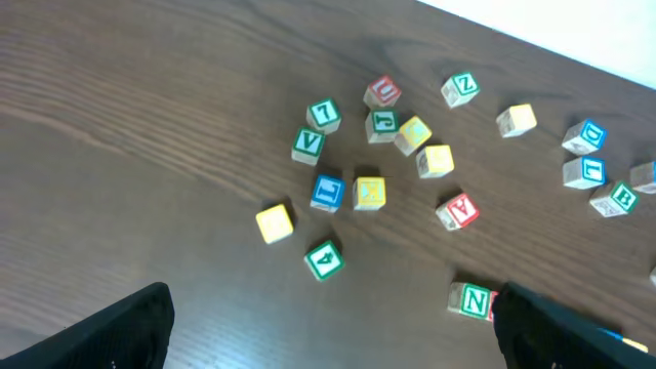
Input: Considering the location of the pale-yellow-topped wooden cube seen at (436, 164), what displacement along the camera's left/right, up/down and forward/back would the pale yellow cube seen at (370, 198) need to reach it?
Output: 3.0 in to the right, then 1.5 in up, then 0.8 in forward
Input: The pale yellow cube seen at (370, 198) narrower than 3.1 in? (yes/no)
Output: Yes
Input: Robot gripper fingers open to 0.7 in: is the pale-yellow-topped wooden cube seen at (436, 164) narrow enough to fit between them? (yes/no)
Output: No
